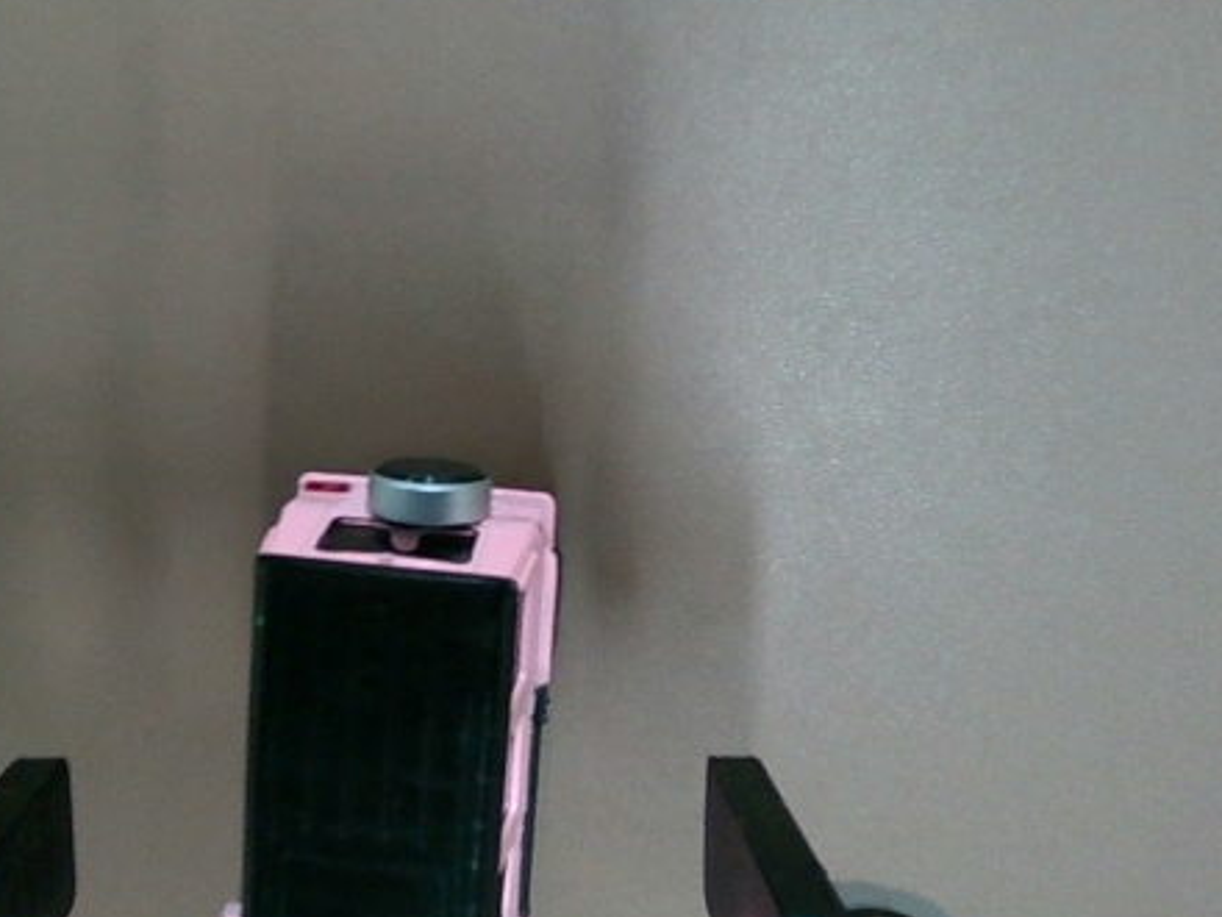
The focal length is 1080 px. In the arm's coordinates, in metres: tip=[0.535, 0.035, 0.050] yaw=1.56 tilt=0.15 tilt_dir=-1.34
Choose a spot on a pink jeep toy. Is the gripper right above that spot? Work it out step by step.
Pink jeep toy: pixel (404, 609)
Going straight down, the gripper lands at: (391, 777)
Error right in the image ≈ 0.003 m
Error up in the image ≈ 0.028 m
Image right, in the arm's axes = (cos(yaw), sin(yaw)) = (cos(1.56), sin(1.56)) = (0.011, 1.000)
Image up, in the arm's axes = (-sin(yaw), cos(yaw)) = (-1.000, 0.011)
Move = error right × image right + error up × image up = 0.003 × (0.011, 1.000) + 0.028 × (-1.000, 0.011) = (-0.028, 0.003) m
Goal = tip + move = (0.535, 0.035) + (-0.028, 0.003) = (0.507, 0.038) m
Distance to move = √((-0.028)² + 0.003²) = 0.028 m
Lined up (within 0.02 m)? 0.028 ≥ 0.02, so no
